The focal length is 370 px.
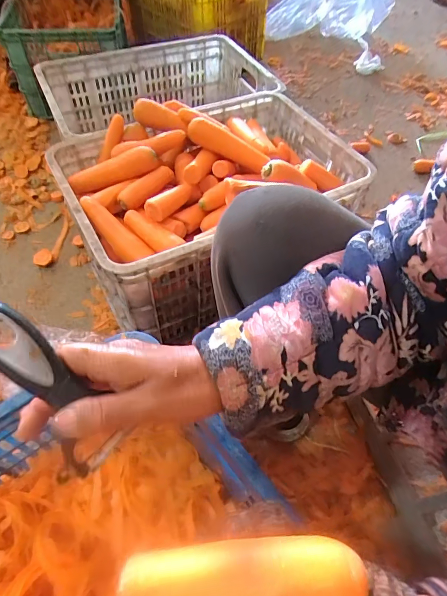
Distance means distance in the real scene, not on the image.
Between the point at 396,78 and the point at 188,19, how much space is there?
3.021ft

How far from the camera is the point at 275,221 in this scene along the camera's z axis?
32.4 cm

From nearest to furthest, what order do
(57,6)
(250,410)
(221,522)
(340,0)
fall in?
(250,410), (221,522), (57,6), (340,0)

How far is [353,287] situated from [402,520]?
48.4 centimetres

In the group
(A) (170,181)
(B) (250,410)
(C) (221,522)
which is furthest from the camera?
(A) (170,181)

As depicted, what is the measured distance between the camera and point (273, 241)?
0.33 m

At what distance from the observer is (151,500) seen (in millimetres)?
453

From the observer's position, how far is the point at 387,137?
48.47 inches

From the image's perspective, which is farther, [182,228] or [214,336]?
[182,228]

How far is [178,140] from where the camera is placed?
2.220 ft

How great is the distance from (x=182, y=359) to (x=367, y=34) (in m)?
1.84

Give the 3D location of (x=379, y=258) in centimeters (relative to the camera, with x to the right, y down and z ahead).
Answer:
(12.3, -3.1, 29.0)

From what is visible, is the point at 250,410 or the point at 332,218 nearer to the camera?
the point at 250,410

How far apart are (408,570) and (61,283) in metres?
0.83

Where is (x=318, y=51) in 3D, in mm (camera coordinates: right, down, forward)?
(387, -1009, 1505)

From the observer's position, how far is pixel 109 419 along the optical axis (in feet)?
0.73

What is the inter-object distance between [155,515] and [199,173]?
51.9 centimetres

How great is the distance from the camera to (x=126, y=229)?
0.58 m

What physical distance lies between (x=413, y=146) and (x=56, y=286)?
47.00 inches

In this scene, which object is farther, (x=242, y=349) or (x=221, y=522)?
(x=221, y=522)

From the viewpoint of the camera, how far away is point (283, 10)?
1.43 metres

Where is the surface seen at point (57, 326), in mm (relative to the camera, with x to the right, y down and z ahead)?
(-334, 57, 737)

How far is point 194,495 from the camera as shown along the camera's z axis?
1.550 feet
